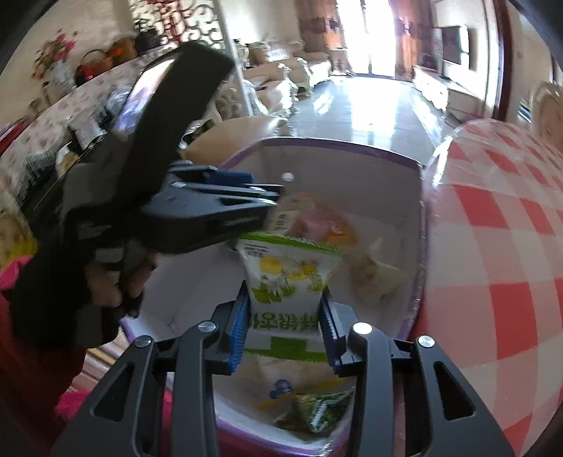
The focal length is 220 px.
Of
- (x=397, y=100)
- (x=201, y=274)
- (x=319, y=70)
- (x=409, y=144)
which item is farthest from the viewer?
(x=319, y=70)

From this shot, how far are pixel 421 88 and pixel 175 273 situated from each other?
4.479 meters

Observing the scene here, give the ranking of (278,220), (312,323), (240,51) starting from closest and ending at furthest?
(312,323), (278,220), (240,51)

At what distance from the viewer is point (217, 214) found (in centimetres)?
9.5

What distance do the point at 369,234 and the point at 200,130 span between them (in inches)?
55.60

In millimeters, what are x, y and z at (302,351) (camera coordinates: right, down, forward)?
(9, 59, 96)

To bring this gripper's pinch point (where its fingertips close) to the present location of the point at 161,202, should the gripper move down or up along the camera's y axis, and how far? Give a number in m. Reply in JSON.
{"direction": "up", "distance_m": 0.051}

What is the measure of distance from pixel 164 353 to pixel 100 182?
74 millimetres

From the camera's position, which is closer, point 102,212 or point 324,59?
point 102,212

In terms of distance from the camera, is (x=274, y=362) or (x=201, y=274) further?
(x=201, y=274)

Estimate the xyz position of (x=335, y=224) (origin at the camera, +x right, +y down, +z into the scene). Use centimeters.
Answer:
(6.4, -1.1, 26.1)

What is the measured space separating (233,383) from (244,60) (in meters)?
3.117

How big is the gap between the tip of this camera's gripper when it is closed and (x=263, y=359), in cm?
8.1

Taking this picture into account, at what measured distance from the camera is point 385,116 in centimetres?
210.3

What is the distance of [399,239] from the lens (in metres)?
0.287

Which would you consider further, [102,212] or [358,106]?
[358,106]

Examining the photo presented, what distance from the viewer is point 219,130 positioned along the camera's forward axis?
3.719ft

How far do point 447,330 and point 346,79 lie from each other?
4960mm

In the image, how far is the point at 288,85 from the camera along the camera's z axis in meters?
2.036

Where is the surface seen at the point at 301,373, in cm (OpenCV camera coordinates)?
(1.5, 12.1, 15.9)

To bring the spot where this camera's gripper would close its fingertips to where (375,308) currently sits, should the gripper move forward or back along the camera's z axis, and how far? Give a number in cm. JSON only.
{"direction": "forward", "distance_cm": 9.0}

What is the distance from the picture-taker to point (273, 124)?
3.715 ft

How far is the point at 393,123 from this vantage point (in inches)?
77.14

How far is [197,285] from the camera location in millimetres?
298

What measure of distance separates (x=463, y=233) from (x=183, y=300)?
344mm

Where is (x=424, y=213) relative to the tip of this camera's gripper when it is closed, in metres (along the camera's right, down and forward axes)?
(0.123, -0.054, 0.031)

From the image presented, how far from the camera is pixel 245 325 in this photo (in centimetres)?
9.0
